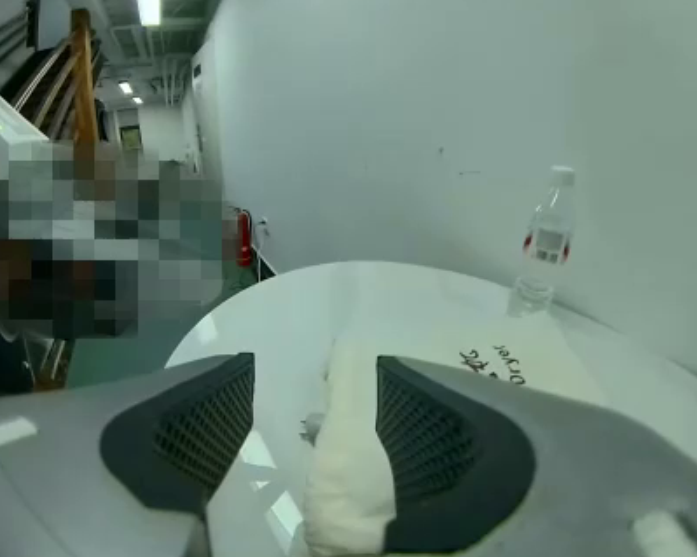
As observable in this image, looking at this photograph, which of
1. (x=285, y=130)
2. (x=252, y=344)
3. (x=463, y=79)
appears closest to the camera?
(x=252, y=344)

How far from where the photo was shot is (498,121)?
389mm

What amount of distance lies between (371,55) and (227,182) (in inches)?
84.52

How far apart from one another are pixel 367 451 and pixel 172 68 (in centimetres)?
482.2

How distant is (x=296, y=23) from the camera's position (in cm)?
70.8

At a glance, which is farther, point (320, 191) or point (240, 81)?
point (240, 81)

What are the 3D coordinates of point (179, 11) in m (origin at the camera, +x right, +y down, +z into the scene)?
(-1.794, -2.841, 1.606)

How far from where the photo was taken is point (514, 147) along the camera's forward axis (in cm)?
38.7

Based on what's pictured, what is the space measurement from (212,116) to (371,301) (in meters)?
2.791

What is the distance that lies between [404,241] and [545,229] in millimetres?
396

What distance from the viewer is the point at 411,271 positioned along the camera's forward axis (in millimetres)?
512

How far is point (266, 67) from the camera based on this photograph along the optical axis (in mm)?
1000

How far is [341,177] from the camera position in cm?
81.3

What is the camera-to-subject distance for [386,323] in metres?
0.393

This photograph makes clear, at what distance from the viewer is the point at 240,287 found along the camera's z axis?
1.751m

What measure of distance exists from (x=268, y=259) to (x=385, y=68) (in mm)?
1427

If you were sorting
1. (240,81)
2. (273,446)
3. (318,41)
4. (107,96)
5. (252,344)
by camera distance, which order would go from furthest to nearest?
(107,96), (240,81), (318,41), (252,344), (273,446)

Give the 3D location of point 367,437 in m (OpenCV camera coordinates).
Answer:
(0.016, 0.118, 0.188)

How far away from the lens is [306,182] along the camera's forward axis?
1.017 m

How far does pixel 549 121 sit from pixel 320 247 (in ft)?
2.846

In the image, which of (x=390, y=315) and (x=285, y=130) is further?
(x=285, y=130)

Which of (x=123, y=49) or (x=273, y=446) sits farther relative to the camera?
(x=123, y=49)

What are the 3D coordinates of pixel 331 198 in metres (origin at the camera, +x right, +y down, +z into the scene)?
(-0.059, -0.283, 0.905)
